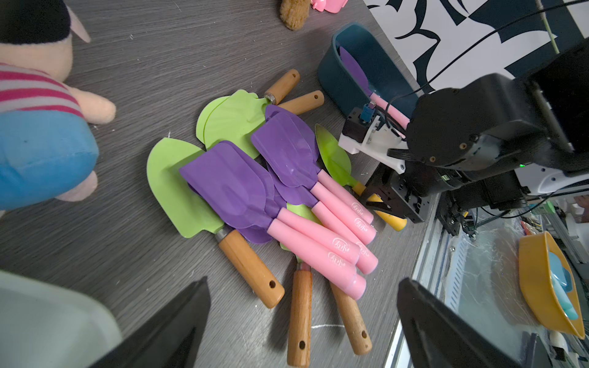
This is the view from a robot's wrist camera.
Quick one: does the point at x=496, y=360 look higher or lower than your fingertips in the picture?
lower

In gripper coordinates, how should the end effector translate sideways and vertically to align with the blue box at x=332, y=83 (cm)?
right: 5.6 cm, up: 6.2 cm

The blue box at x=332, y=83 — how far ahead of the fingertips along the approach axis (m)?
about 0.322 m

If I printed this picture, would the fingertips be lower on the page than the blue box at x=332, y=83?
yes

